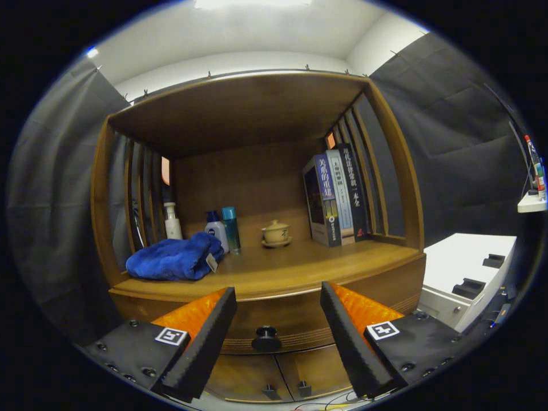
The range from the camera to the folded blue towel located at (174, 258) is 0.280m.
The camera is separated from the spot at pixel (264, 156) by 0.624m.
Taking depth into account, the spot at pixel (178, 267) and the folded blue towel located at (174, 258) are 0.024m apart.
